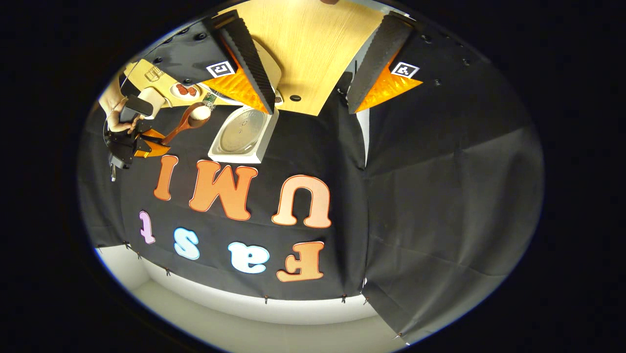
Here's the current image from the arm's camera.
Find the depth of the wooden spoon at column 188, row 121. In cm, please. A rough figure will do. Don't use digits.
thirty centimetres
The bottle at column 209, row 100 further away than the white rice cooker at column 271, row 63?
yes
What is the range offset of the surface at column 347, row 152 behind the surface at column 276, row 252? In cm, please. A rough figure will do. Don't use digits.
twenty-five centimetres
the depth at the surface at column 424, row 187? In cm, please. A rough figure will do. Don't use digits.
forty-nine centimetres
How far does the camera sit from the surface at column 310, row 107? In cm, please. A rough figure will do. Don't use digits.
seventy-seven centimetres
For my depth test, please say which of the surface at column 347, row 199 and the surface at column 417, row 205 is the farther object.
the surface at column 347, row 199
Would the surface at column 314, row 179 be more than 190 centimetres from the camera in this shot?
no
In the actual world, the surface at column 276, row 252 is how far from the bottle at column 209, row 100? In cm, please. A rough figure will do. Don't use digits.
ninety-five centimetres
